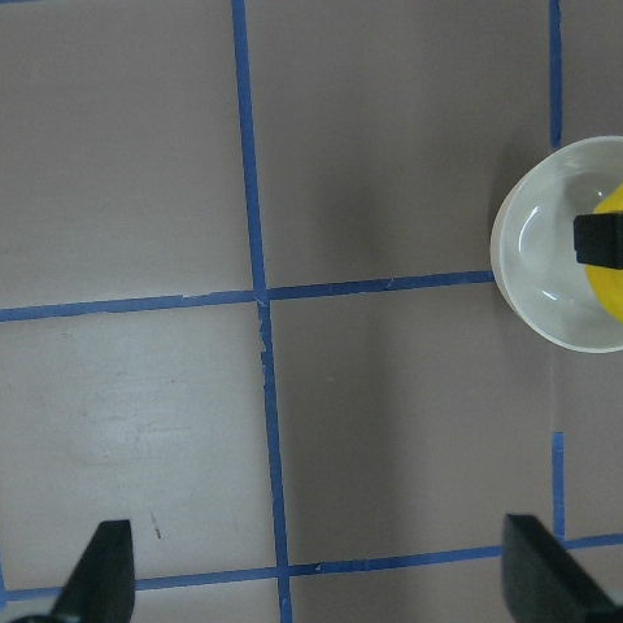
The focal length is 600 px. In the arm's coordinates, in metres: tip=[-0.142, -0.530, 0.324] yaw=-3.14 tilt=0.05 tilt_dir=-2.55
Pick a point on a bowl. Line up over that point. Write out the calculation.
Bowl: pixel (539, 275)
Going straight down, the gripper lands at: (267, 350)
Gap right in the picture ≈ 0.219 m
Gap up in the picture ≈ 0.057 m
Picture right, in the arm's axes = (cos(yaw), sin(yaw)) = (cos(-3.14), sin(-3.14)) = (-1.000, -0.002)
Picture up, in the arm's axes = (-sin(yaw), cos(yaw)) = (0.002, -1.000)
Move = gap right · picture right + gap up · picture up = 0.219 · (-1.000, -0.002) + 0.057 · (0.002, -1.000) = (-0.219, -0.057) m
Goal = tip + move = (-0.142, -0.530) + (-0.219, -0.057) = (-0.361, -0.587) m
Length of the move = √((-0.219)² + (-0.057)²) = 0.226 m
Already lined up (within 0.02 m)? 0.226 ≥ 0.02, so no
